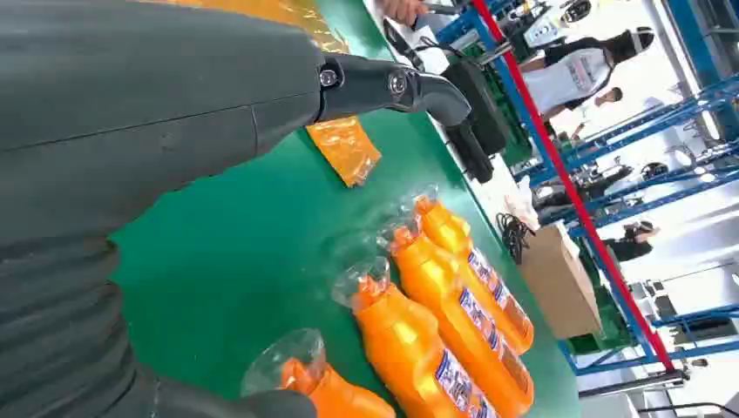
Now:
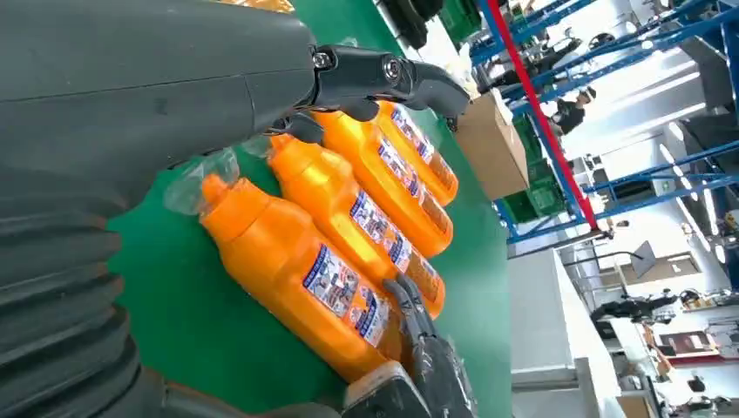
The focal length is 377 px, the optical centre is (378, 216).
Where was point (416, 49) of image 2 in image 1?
[481, 183]
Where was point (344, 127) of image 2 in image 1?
[427, 275]
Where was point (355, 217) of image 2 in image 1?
[440, 380]
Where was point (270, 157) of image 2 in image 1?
[358, 308]
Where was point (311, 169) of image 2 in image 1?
[399, 325]
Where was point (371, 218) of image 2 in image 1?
[456, 380]
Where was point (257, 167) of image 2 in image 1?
[342, 316]
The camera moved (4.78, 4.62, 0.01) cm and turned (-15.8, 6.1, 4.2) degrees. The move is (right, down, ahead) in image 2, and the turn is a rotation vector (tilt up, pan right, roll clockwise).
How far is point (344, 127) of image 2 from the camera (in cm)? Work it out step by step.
Match in image 1: (427, 275)
Lens distortion: small
Without the rotation = (427, 275) rotated by (15.8, -6.1, -4.2) degrees = (387, 168)
Shift in x = 387 - 344 = 43 px
Pixels from centre = 387 - 378 = 9 px
Depth = (focal length * move right - pixels from centre * move ahead) / shift = (377 * 4.78 - 9 * 0.01) / 43 = (1802.06 - 0.09) / 43 = 1801.97 / 43 = 41.9 cm
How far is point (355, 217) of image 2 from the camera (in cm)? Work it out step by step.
Match in image 1: (440, 380)
Lens distortion: small
Without the rotation = (440, 380) rotated by (15.8, -6.1, -4.2) degrees = (403, 263)
Shift in x = 403 - 355 = 48 px
Pixels from centre = 403 - 378 = 25 px
Depth = (focal length * move right - pixels from centre * move ahead) / shift = (377 * 4.78 - 25 * 0.01) / 48 = (1802.06 - 0.25) / 48 = 1801.81 / 48 = 37.5 cm
